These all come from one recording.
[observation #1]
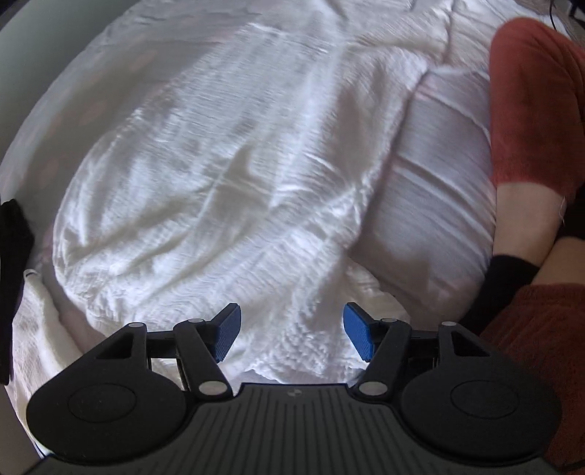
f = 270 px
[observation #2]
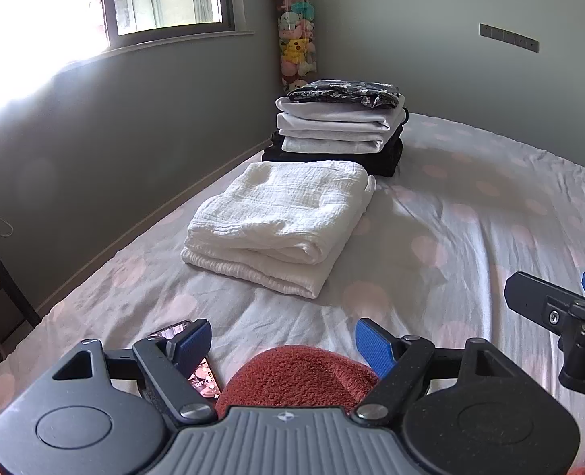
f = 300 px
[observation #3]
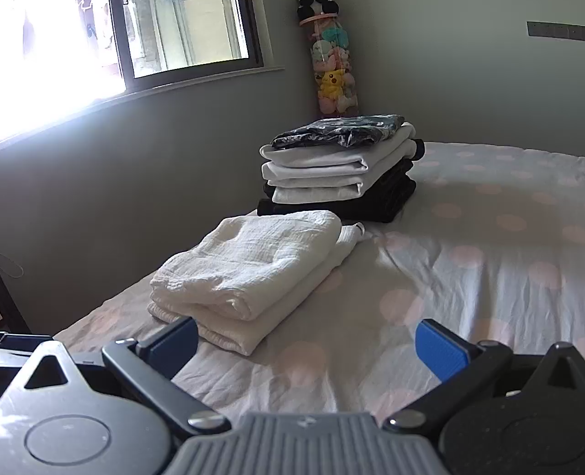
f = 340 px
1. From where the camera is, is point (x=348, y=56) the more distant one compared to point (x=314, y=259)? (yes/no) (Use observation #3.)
yes
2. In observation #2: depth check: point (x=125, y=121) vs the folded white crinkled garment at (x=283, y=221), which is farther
Point (x=125, y=121), by depth.
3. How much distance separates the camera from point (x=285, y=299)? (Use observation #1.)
Close to 22.6 centimetres.
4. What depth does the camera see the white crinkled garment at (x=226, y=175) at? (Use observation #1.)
About 27.4 centimetres from the camera.
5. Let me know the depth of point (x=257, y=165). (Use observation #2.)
Around 56.5 centimetres.
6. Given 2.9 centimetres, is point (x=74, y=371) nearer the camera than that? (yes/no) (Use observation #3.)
no
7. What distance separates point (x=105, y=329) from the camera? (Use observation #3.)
It's roughly 53.9 centimetres from the lens.
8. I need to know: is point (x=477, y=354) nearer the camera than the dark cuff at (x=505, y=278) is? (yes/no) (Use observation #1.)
yes
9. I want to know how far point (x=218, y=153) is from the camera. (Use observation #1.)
Close to 28.6 centimetres.
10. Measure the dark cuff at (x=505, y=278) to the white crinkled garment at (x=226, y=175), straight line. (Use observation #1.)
Around 28.8 centimetres, point to point.
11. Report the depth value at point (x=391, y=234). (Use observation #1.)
Estimated at 23.1 centimetres.
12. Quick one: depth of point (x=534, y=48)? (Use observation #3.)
Its depth is about 132.1 centimetres.
